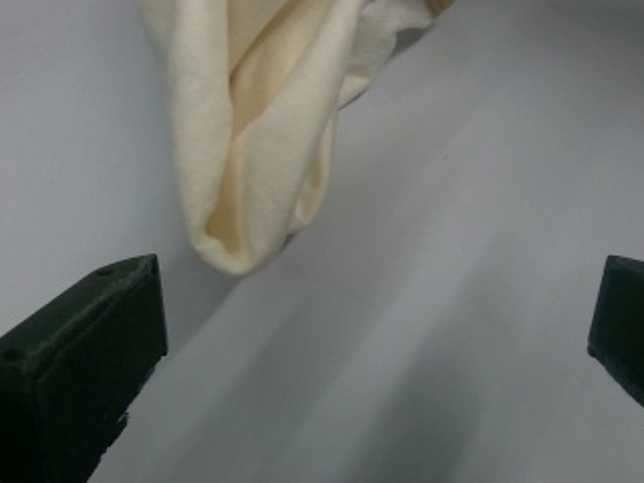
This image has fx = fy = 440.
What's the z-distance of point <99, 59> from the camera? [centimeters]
Approx. 18.5 cm.

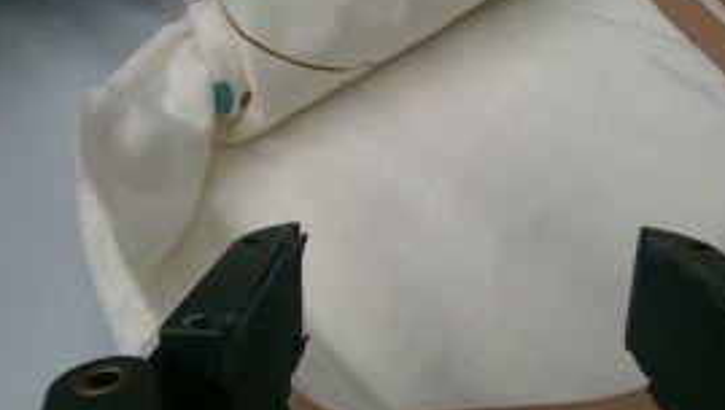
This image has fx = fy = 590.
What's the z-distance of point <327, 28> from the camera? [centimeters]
Approx. 18.8 cm.

